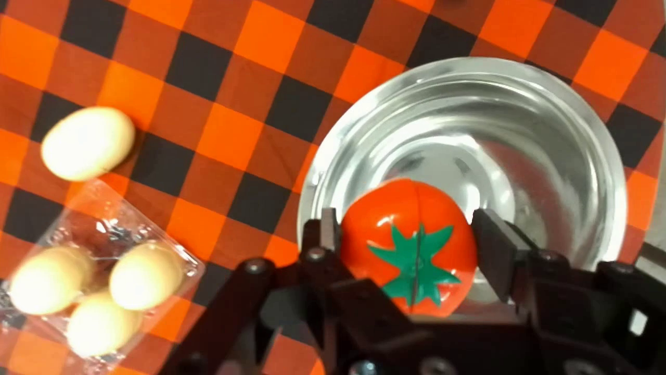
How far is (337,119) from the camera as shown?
0.958 feet

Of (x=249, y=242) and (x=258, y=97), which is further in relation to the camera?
(x=249, y=242)

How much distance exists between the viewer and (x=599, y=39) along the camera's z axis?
11.09 inches

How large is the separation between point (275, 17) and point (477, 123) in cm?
16.3

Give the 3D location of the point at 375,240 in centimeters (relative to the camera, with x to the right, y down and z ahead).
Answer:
(1.6, 2.0, 15.0)

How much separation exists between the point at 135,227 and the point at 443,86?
9.88 inches

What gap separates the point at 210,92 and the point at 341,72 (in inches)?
3.92

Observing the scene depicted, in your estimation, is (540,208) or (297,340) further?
(297,340)

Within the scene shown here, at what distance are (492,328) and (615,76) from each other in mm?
283

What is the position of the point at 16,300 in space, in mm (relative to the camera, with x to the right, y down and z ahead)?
(-209, 74, 252)

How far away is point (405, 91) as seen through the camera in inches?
8.46

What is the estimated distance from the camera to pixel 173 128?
0.962 feet

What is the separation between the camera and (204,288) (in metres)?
0.319

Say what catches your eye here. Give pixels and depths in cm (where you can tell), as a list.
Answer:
- green star-shaped leaf (417, 260): 14.6 cm
- clear plastic carton (111, 209)
- silver bowl (551, 150): 24.6 cm

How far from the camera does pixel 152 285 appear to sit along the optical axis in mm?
262

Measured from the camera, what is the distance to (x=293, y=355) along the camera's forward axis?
0.333 meters

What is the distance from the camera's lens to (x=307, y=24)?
0.279 m

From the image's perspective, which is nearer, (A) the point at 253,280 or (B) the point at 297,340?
(A) the point at 253,280
